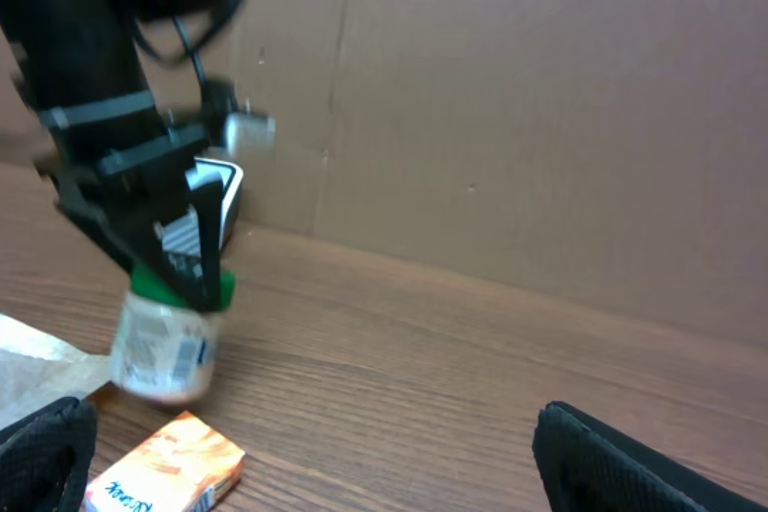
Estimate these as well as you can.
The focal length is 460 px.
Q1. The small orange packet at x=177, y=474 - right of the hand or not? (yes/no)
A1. No

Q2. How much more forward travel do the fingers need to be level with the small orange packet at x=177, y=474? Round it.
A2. 4 in

